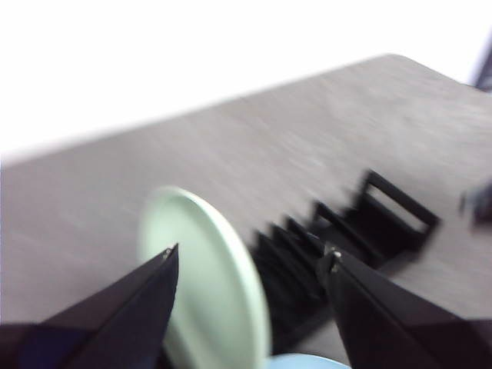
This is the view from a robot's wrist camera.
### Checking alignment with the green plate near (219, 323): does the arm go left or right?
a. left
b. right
a

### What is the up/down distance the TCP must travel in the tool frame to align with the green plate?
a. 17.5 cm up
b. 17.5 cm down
b

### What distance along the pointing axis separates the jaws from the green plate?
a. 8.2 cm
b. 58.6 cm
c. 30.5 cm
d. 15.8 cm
d

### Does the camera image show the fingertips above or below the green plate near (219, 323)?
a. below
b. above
b

